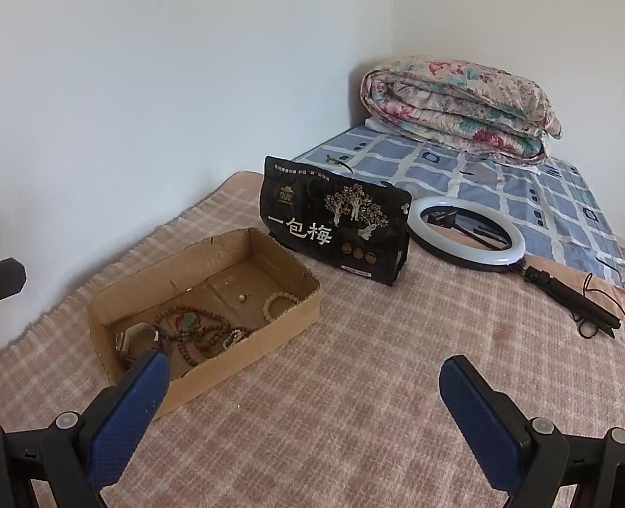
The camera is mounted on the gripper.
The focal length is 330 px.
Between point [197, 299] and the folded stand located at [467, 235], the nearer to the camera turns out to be point [197, 299].
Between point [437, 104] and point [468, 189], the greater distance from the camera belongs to point [437, 104].
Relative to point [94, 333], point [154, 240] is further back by 229 mm.
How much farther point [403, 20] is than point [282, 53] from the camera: 518 mm.
